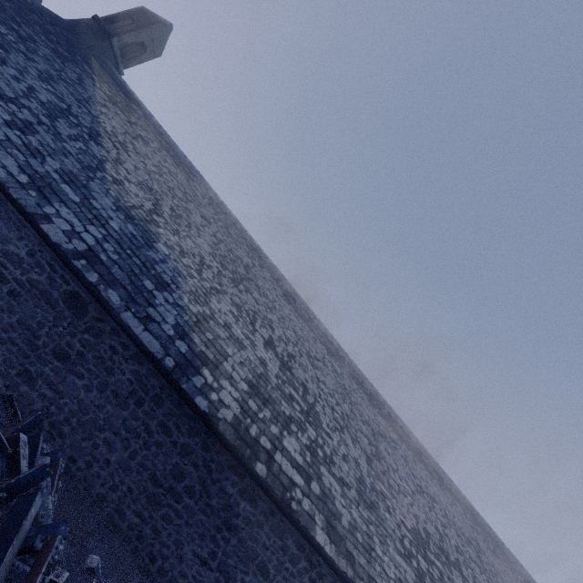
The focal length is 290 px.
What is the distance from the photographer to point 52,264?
6.17 m

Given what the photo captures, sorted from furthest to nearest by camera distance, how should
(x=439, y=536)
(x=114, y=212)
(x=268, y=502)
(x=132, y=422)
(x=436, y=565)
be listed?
(x=439, y=536) → (x=436, y=565) → (x=114, y=212) → (x=268, y=502) → (x=132, y=422)

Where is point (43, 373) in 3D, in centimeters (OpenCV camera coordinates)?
(-492, 163, 577)

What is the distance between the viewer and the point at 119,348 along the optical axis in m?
6.27

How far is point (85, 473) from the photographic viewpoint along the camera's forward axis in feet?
18.6

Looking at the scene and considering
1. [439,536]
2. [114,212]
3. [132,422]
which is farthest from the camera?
[439,536]

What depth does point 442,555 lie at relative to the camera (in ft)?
34.3

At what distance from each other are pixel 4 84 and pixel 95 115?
105 inches

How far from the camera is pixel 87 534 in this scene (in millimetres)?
4816

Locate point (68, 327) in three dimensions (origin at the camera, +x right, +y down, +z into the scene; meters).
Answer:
(-4.62, 0.75, 6.05)

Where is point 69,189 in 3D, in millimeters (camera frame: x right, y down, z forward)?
(-5555, -2567, 7301)

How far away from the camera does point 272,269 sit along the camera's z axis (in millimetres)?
14477

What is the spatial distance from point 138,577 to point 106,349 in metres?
4.09

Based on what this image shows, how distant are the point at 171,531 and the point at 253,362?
4154mm

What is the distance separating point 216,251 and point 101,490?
25.2 ft

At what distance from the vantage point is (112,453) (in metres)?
5.88

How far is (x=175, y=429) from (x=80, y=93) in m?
11.9

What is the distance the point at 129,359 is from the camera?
6.29 meters

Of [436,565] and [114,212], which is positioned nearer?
[114,212]

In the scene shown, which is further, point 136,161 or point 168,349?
point 136,161

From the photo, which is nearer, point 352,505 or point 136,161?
point 352,505

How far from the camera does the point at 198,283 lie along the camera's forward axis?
29.4 ft

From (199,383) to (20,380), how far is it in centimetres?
334
